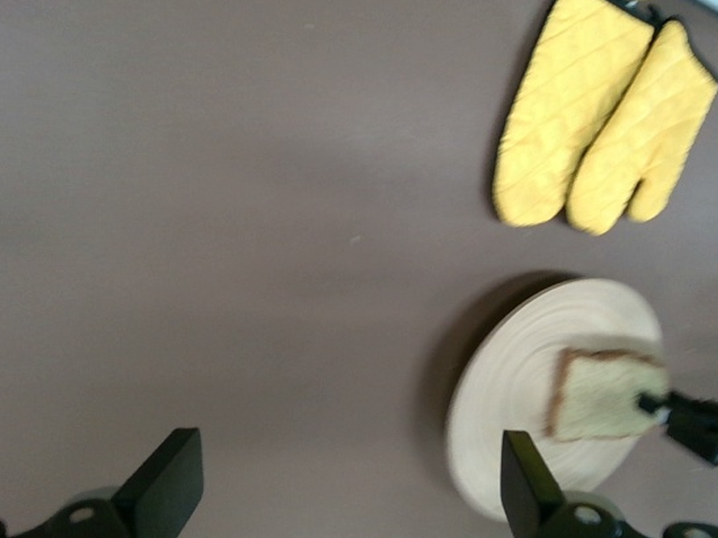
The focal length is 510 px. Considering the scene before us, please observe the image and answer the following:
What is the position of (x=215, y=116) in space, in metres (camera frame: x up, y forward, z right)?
(0.117, 0.395, -0.109)

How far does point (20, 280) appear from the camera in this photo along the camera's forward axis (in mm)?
377

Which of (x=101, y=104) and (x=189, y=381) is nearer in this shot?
(x=101, y=104)

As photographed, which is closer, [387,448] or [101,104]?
[101,104]

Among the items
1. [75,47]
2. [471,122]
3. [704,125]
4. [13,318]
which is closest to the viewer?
[75,47]

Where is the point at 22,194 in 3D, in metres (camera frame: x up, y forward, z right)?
(0.052, 0.364, -0.234)

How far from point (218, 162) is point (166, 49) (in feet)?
0.284

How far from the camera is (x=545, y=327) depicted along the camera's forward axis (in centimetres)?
55.2

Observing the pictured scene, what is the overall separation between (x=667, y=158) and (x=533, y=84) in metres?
0.204

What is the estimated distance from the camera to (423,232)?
48.9cm

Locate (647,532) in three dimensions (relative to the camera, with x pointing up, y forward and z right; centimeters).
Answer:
(-42.1, 78.4, 46.1)

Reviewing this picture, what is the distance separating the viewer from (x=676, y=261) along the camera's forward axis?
2.088 feet

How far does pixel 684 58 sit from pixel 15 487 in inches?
28.84

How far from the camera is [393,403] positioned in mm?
532

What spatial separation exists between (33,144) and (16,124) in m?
0.016

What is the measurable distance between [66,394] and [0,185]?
0.166 m

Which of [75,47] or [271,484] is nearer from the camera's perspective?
[75,47]

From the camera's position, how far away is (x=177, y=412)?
1.473 feet

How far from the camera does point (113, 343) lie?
0.413 m

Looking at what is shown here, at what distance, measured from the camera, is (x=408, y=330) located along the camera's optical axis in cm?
51.4

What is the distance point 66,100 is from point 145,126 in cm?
5.1

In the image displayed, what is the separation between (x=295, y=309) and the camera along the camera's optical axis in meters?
0.463

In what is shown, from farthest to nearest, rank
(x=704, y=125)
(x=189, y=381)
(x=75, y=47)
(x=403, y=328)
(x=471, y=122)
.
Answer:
(x=704, y=125)
(x=403, y=328)
(x=471, y=122)
(x=189, y=381)
(x=75, y=47)
